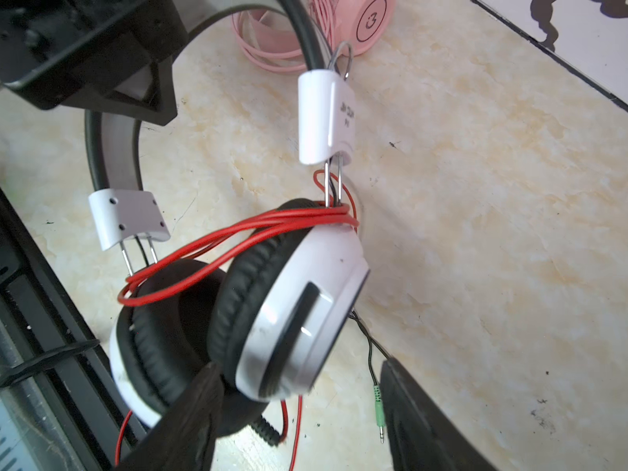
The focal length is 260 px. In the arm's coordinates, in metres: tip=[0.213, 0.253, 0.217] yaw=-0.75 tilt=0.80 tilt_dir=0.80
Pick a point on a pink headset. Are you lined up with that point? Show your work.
Pink headset: at (354, 22)
Going straight down, the gripper lands at: (296, 366)
Error right in the image ≈ 0.075 m
Error up in the image ≈ 0.346 m
Image right, in the arm's axes = (cos(yaw), sin(yaw)) = (cos(-0.75), sin(-0.75)) = (0.732, -0.682)
Image up, in the arm's axes = (-sin(yaw), cos(yaw)) = (0.682, 0.732)
Move = error right × image right + error up × image up = 0.075 × (0.732, -0.682) + 0.346 × (0.682, 0.732) = (0.291, 0.202) m
Target = tip + move = (0.213, 0.253) + (0.291, 0.202) = (0.504, 0.455) m
Distance to move = √(0.291² + 0.202²) = 0.354 m
Lined up (within 0.02 m)? 0.354 ≥ 0.02, so no
